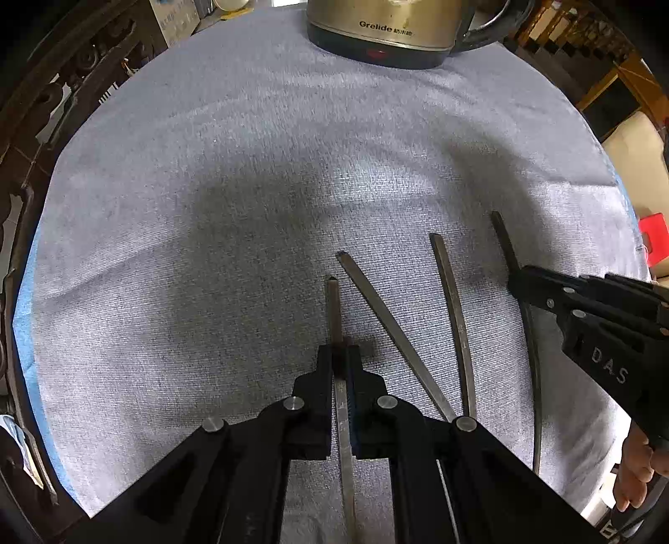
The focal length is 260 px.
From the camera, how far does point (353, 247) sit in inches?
4.97

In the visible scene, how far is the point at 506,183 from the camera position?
0.466ft

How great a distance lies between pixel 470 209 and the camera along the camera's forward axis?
0.135 metres

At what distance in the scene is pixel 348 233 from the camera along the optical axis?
0.127 m

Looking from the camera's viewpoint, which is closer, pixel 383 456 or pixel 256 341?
pixel 383 456

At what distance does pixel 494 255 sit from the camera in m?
0.132

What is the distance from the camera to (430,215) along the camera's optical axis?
132mm

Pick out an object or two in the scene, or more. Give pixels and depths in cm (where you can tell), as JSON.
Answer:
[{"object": "steel electric kettle", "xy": [385, 33]}, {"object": "grey cloth", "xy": [208, 209], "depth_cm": 12.5}]

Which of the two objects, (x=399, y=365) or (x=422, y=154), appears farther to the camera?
(x=422, y=154)

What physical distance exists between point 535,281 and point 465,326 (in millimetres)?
47

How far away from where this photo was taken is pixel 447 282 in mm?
127

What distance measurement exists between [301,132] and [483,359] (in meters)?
0.170

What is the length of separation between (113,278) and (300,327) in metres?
0.122

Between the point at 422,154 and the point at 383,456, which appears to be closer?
the point at 383,456

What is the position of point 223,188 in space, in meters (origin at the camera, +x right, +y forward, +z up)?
(-0.062, 0.127, 0.056)

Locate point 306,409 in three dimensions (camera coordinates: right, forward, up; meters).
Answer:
(-0.009, 0.075, -0.038)

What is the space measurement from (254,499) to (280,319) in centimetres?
8.5

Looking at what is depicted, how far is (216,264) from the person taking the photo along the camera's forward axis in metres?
0.121
